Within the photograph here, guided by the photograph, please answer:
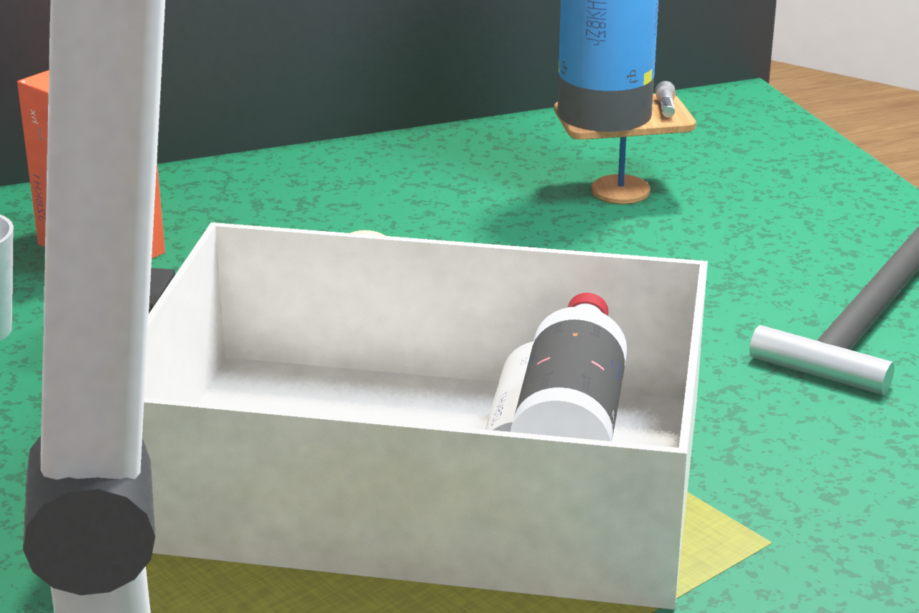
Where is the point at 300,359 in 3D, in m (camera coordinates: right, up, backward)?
(-0.126, -0.042, -1.392)

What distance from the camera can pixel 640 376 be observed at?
4.416 feet

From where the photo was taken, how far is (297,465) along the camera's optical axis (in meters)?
1.125

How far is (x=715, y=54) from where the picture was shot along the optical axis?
6.288 ft

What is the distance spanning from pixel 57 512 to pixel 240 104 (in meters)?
0.937

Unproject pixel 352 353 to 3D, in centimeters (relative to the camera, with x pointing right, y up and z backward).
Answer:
(-8.4, -3.7, -138.1)

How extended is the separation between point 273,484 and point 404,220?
53.9 cm

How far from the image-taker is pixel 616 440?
4.257 ft

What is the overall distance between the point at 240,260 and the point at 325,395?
0.123 m

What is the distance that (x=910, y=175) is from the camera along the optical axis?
320.7cm

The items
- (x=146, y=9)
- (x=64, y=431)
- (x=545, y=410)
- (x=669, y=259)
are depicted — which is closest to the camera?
(x=146, y=9)

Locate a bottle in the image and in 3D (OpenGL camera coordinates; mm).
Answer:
[574,374], at (74, -44, -1140)

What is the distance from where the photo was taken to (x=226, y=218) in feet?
5.365

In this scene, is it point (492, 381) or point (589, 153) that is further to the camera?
point (589, 153)

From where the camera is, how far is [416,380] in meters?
1.372

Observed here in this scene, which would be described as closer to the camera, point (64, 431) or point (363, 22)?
point (64, 431)

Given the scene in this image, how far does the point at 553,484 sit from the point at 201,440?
0.750 ft

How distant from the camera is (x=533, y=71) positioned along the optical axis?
1.846 m
